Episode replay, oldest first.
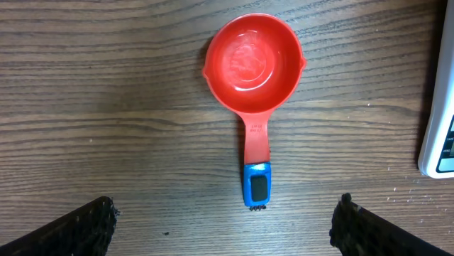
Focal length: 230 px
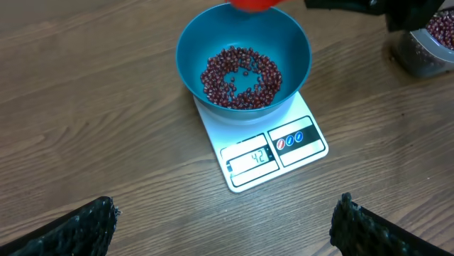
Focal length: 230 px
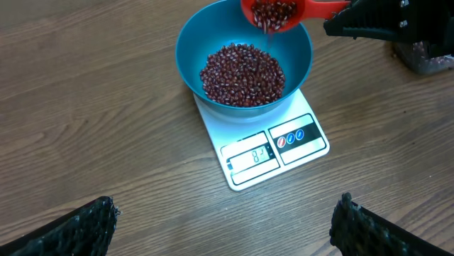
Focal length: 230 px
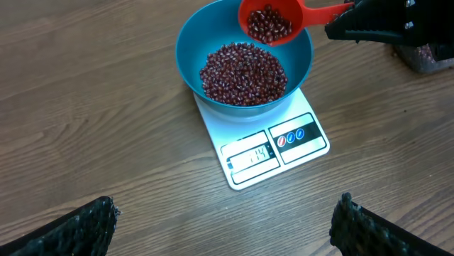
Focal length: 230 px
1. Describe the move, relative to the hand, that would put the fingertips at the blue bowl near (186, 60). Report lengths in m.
left: 0.055 metres, up: 0.019 metres, forward: 0.240 metres
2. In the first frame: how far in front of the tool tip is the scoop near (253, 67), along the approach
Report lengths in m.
0.107 metres
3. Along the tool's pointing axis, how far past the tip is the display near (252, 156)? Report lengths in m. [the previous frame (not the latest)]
0.198 metres
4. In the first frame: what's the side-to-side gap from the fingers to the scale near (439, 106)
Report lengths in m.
right: 0.166 metres
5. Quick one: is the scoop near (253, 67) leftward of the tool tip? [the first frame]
nope
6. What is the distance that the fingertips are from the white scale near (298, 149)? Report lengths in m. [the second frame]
0.250 metres
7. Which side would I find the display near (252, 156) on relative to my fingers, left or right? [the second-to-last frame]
right
